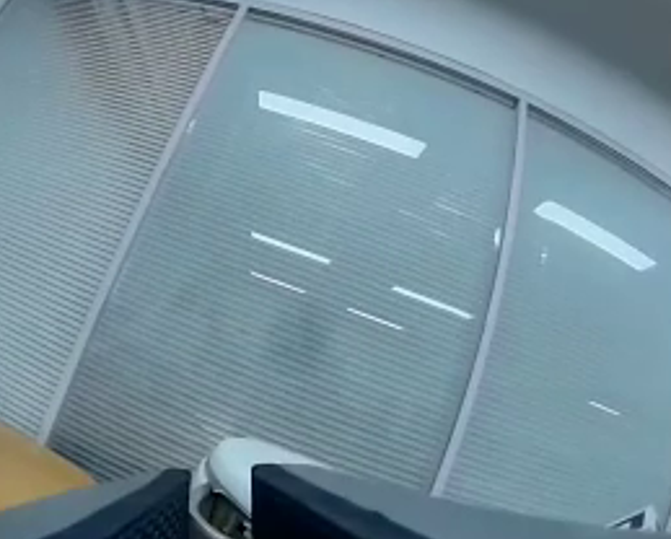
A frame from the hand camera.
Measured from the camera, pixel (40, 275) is 3.1 ft away.
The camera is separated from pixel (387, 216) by 4.1 ft.
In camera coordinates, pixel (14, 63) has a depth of 3.6 ft.
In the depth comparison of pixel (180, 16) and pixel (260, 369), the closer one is pixel (260, 369).
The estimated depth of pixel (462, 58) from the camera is 4.9 ft.
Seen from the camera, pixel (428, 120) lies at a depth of 4.6 ft.
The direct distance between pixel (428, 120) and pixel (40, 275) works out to 4.6 ft.
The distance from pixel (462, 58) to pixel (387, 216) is 2.6 ft.
